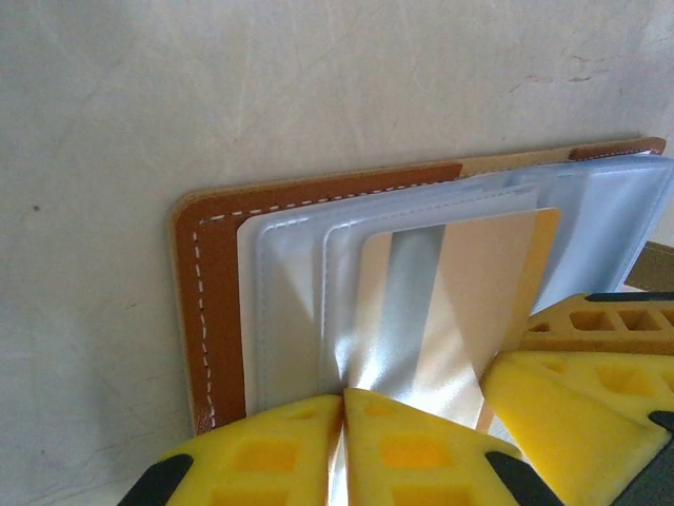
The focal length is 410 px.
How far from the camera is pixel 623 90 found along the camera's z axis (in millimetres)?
114

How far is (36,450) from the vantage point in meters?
0.064

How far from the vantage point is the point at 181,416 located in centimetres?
7.8

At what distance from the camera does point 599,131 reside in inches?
4.62

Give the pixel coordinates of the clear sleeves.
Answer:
[284,285]

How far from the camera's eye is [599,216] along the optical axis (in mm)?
120

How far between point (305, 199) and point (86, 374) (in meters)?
0.044

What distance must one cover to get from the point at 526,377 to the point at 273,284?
7.2 cm

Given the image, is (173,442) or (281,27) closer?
(281,27)

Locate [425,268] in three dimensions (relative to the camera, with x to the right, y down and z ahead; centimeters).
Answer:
(2.0, 0.3, 8.7)

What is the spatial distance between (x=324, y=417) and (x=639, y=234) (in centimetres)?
12.4

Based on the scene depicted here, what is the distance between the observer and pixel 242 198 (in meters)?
0.062

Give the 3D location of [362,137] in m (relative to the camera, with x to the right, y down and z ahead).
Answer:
(0.005, -0.020, 0.071)

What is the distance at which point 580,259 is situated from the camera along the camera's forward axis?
5.00 inches

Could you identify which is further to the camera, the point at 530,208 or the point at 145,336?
the point at 530,208

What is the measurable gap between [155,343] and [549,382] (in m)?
0.088

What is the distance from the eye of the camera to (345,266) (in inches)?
3.02

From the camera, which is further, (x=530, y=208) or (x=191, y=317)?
(x=530, y=208)
